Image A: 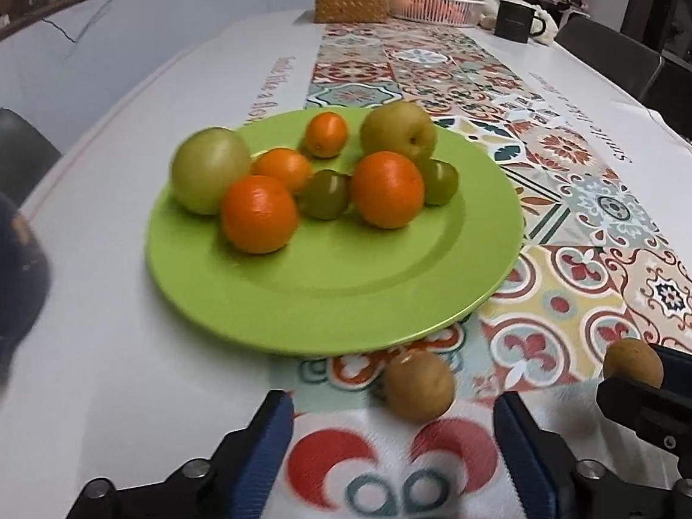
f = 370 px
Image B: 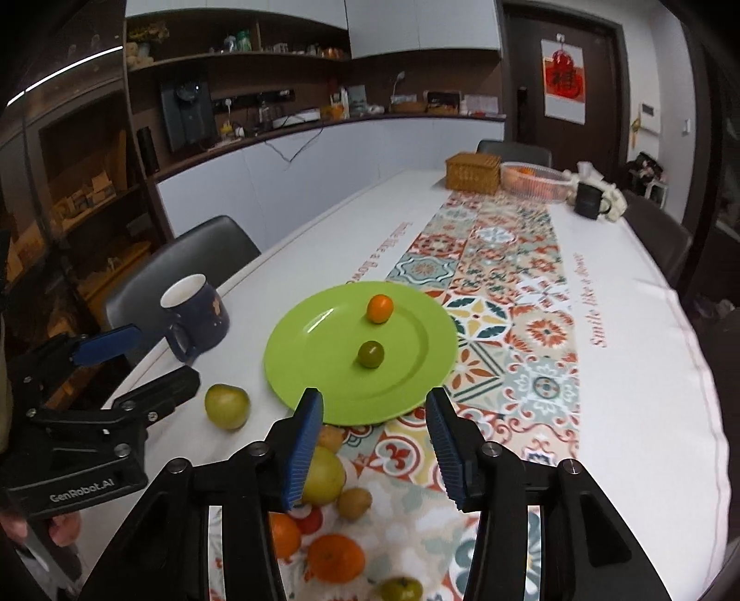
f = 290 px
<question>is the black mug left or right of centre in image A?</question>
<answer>Right.</answer>
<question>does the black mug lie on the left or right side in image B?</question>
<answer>Left.</answer>
